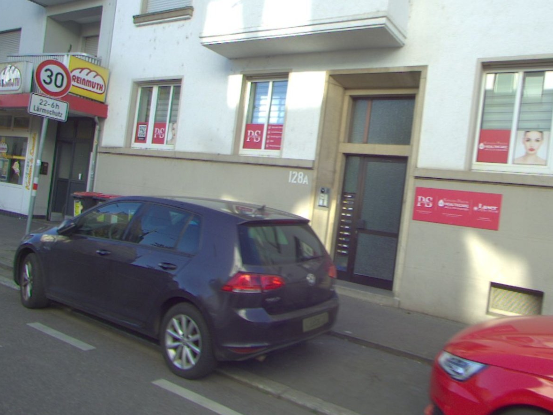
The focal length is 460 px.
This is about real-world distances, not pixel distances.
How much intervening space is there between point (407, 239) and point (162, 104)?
24.3 feet

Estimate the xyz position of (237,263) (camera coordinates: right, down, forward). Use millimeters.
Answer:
(-313, 444, 3862)

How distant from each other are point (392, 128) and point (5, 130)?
12.7 m

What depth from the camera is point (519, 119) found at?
6.67m

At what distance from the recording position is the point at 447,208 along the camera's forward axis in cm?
680

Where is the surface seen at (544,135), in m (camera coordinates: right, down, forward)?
(3.82, -0.98, 6.25)

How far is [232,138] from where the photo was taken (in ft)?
31.3

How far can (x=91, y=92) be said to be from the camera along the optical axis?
11839mm

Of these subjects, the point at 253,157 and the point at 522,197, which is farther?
the point at 253,157

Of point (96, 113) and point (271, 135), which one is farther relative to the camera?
point (96, 113)

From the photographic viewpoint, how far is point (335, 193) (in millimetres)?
8424

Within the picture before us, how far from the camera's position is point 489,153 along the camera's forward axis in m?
6.71

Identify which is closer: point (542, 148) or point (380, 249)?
point (542, 148)

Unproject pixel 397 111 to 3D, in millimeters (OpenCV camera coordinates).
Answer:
(2148, -1625, 8013)

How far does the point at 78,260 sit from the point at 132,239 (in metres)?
0.70

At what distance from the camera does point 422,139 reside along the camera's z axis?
7120mm

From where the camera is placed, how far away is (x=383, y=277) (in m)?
7.84

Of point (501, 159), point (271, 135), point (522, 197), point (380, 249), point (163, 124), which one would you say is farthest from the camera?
point (163, 124)

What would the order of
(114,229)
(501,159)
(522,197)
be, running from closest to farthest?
1. (114,229)
2. (522,197)
3. (501,159)

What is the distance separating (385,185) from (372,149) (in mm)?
655

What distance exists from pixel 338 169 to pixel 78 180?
27.4 ft

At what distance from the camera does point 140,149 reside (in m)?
11.5

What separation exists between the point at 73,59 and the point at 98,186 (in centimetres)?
315
